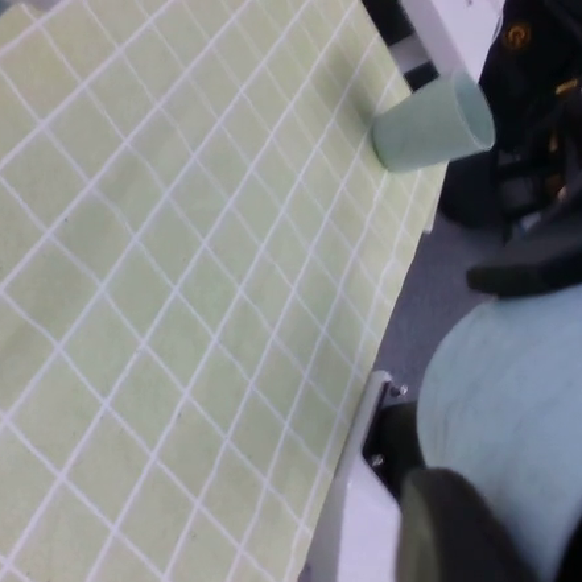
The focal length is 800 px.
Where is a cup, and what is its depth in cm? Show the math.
Pixel: (442, 124)
Edge pixels: (420, 90), (442, 161)
Span in the image = √((442 - 420)² + (161 - 90)²) = 74 px
Actual span ≈ 6.6 cm
Depth = focal length · actual span / span in the image = 800 · 6.6 / 74 = 71.4 cm
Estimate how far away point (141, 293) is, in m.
0.461
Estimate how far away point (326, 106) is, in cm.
72.1
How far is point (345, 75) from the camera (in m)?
0.772
